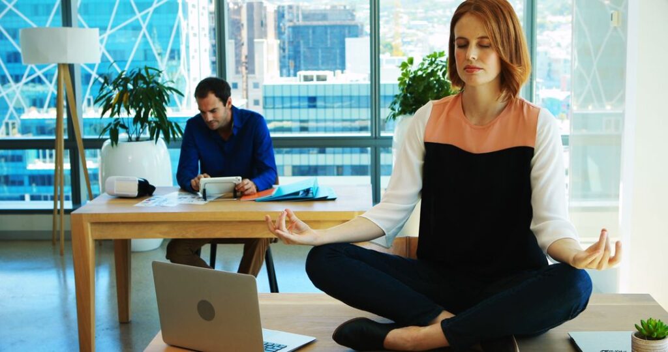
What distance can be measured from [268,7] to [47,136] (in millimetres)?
1841

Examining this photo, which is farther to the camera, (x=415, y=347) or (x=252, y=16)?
(x=252, y=16)

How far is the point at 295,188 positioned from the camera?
330cm

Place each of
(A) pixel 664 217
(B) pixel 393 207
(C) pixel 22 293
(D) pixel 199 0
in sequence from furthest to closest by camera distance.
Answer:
(D) pixel 199 0
(C) pixel 22 293
(A) pixel 664 217
(B) pixel 393 207

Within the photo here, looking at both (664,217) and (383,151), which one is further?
(383,151)

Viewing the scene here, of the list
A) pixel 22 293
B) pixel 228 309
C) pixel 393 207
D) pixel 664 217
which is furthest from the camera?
pixel 22 293

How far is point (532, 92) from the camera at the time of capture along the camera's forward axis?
5.41 m

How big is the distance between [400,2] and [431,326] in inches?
156

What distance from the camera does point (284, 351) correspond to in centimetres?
188

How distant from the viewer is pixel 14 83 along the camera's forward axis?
557 centimetres

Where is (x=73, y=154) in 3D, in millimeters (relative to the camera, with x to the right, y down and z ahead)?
(-1873, -157, 5637)

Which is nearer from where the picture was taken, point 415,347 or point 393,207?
point 415,347

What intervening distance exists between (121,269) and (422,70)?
7.22 ft

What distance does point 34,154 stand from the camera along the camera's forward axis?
5684 mm

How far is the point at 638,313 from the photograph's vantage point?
2.15 metres

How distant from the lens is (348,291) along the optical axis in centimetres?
203

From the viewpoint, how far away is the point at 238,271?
3.59 m

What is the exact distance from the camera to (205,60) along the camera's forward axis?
5.59 metres

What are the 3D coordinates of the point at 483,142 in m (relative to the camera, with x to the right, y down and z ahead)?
(0.43, -0.10, 2.24)

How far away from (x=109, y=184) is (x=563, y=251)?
82.6 inches

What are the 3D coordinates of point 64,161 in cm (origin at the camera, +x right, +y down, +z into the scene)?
(-196, -10, 571)

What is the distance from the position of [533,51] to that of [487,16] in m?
3.37

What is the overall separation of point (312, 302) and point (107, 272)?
273cm
